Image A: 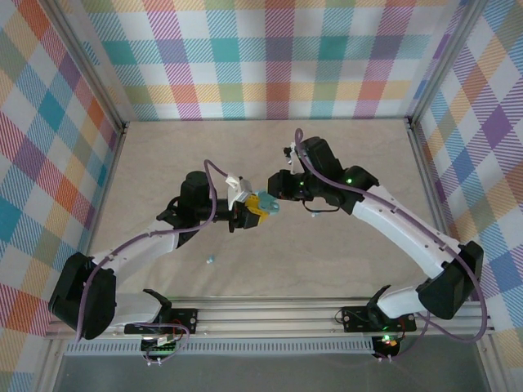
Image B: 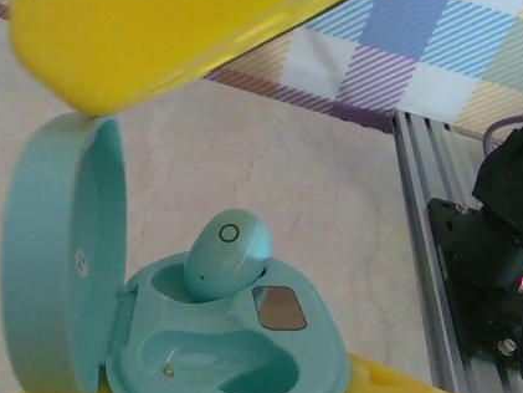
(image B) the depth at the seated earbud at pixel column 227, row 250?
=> 9.3 centimetres
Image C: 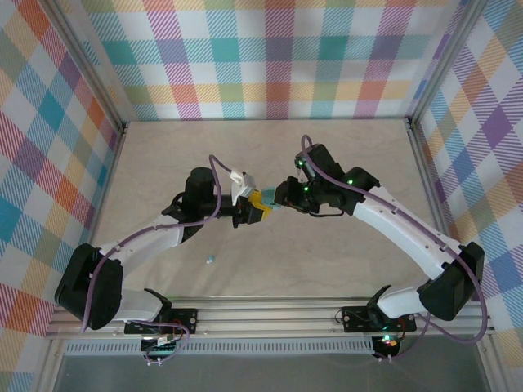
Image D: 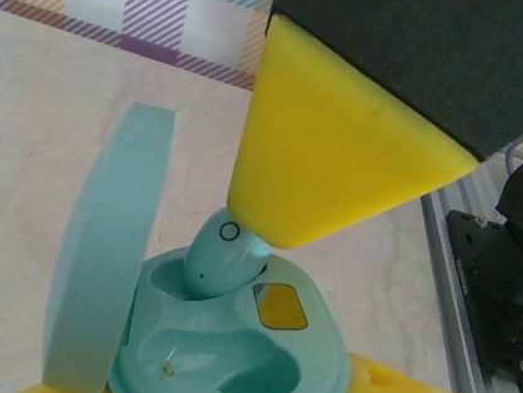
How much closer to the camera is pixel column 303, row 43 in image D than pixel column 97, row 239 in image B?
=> 2.4 centimetres
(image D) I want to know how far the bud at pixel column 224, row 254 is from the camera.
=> 9.3 centimetres
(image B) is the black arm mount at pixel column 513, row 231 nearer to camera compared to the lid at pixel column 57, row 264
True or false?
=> false
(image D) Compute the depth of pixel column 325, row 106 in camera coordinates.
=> 6.6 centimetres
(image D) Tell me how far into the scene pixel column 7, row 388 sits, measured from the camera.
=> 27.2 centimetres
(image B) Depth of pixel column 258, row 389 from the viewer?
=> 7.8 centimetres
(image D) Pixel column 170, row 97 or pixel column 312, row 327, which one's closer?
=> pixel column 312, row 327
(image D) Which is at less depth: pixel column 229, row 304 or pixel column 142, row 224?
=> pixel column 142, row 224
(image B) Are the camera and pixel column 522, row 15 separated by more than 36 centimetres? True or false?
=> true
